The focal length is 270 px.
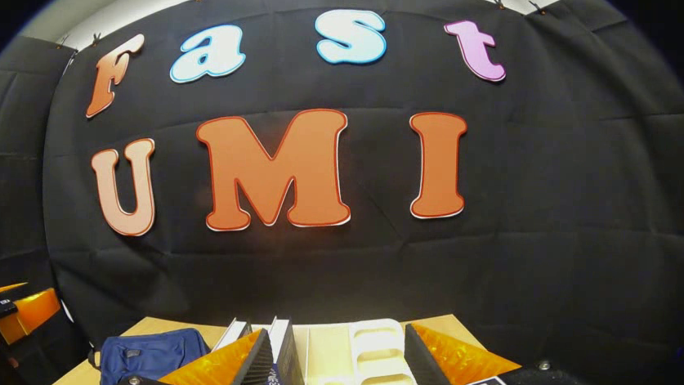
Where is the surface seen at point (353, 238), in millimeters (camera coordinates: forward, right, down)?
(687, 31, 137)

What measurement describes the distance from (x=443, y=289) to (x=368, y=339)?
1.348 feet

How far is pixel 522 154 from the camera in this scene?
2.470 ft

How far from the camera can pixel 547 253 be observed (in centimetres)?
76.7

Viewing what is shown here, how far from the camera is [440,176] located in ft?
2.318

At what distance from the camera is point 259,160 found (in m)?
0.618

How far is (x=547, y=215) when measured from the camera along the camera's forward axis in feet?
2.510

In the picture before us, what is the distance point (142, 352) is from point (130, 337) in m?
0.100

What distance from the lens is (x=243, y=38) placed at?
575 millimetres

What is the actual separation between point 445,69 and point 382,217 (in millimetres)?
567

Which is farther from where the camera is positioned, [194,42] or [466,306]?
[466,306]

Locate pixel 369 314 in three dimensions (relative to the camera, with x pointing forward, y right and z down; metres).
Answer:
(0.726, 0.092, 0.422)

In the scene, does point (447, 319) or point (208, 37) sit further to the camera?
point (447, 319)

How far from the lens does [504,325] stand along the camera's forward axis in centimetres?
80.3

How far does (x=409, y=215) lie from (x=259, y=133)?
1.518 feet

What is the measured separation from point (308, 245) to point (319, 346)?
0.962ft

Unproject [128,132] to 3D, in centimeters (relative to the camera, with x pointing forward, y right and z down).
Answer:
(54.7, -59.8, -22.0)

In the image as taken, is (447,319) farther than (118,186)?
Yes

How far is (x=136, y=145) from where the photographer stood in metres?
0.560

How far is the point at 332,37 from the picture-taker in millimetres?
627

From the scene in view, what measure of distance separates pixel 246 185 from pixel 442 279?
2.179 ft
